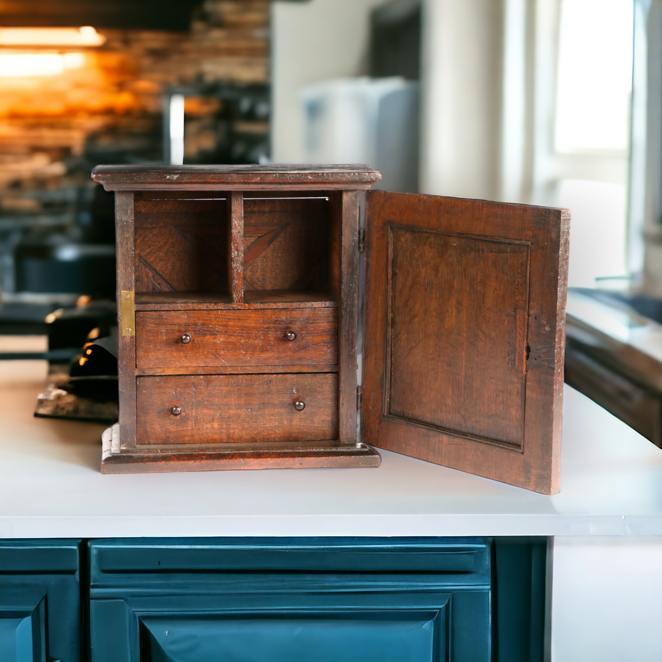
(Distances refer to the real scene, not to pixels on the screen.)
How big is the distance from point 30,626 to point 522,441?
636 millimetres

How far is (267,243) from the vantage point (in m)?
1.18

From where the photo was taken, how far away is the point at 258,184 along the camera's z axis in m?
0.99

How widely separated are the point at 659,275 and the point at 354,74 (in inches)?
47.4

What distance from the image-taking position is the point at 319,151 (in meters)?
2.42

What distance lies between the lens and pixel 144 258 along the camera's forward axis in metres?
1.15

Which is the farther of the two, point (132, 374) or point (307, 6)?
point (307, 6)

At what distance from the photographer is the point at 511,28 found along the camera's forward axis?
2.31 metres

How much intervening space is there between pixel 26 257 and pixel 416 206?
1.77m

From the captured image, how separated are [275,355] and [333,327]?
0.09 metres

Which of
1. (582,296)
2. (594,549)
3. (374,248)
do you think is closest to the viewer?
(594,549)

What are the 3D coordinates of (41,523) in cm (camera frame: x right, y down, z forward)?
(-33, 22, 87)

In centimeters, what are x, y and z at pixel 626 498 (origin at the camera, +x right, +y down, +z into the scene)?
(37, 21, 95)

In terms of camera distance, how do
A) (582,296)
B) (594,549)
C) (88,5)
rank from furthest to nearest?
(88,5)
(582,296)
(594,549)

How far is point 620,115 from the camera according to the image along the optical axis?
5.91 feet

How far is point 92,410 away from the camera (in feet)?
4.12

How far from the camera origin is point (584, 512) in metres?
0.90

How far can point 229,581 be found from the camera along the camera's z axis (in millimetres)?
906

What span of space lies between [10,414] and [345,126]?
1490mm

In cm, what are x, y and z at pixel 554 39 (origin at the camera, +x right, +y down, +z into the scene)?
(63, -82, 214)

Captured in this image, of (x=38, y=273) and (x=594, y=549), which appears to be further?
(x=38, y=273)

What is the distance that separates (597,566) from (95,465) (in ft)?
2.16

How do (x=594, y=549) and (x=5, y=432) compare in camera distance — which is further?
(x=5, y=432)
